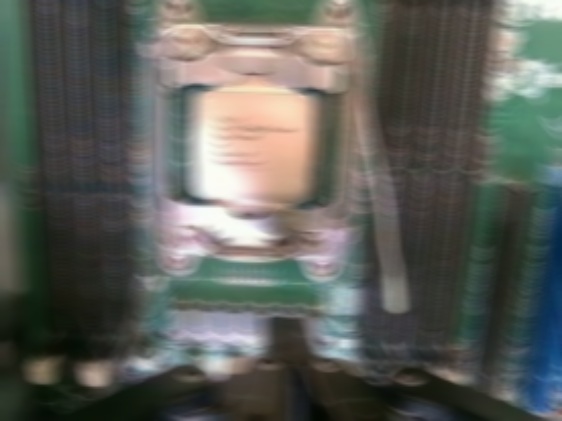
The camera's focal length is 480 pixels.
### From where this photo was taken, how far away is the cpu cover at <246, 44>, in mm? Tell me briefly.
Somewhere near 157 mm.

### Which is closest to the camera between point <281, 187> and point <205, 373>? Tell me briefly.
Point <205, 373> is in front.

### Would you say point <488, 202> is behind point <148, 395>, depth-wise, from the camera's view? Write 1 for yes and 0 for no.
1

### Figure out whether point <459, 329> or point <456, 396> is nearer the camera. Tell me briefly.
Point <456, 396> is closer.

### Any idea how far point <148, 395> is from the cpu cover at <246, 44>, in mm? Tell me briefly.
The distance is about 113 mm.

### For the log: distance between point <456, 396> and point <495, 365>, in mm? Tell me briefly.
My estimate is 103 mm.

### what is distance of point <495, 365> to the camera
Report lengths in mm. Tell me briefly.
Approximately 189 mm.

